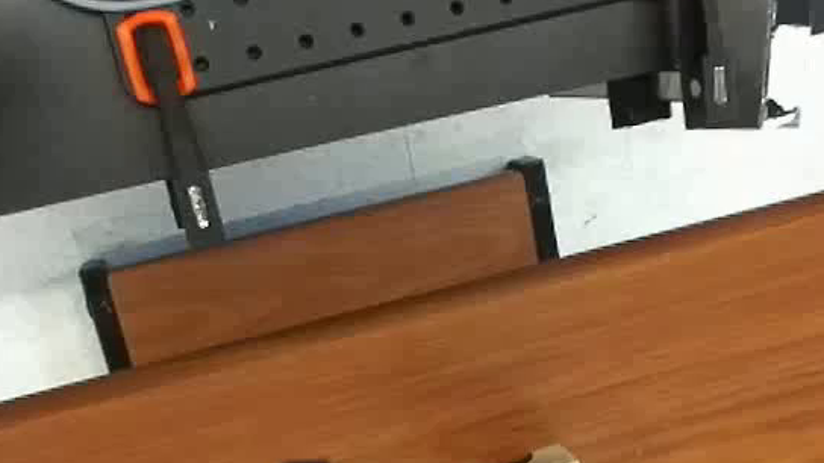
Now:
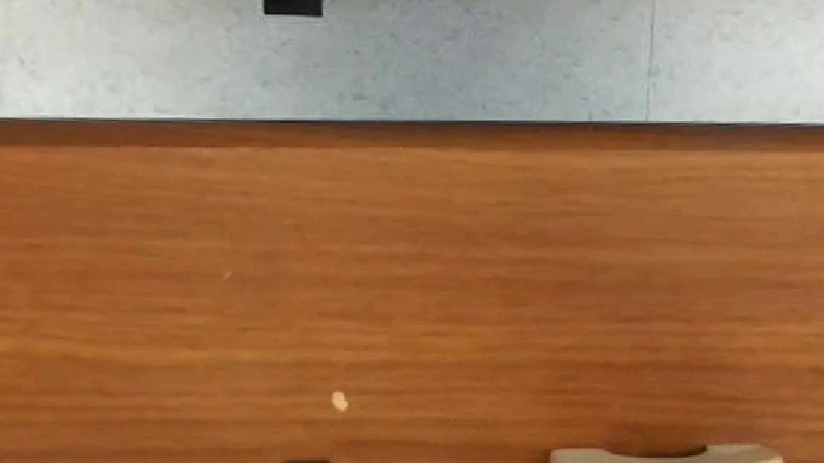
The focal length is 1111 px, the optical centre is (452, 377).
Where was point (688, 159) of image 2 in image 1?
[485, 307]
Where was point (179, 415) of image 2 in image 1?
out of view
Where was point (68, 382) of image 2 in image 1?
out of view
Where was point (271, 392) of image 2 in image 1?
out of view
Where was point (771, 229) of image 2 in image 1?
[537, 331]
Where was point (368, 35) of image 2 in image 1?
hidden
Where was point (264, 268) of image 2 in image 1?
[266, 428]
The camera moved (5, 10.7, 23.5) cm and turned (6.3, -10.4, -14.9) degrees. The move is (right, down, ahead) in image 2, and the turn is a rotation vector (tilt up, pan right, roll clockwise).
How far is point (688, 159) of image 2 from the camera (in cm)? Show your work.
Same point in image 1: (485, 307)
Lens distortion: small
Corrected for the turn = (485, 307) rotated by (-6.3, 10.4, 14.9) degrees = (689, 466)
Shift in y = 466 − 159 = 307 px
Pixels from centre = 466 − 377 = 89 px
Depth = (focal length × move down − pixels from centre × move ahead) / shift = (1111 × 10.7 − 89 × 23.5) / 307 = (11887.7 − 2091.5) / 307 = 9796.2 / 307 = 31.9 cm
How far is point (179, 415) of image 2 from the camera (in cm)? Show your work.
Same point in image 1: out of view, so can't triangulate
Estimated depth ≈ 33.4 cm
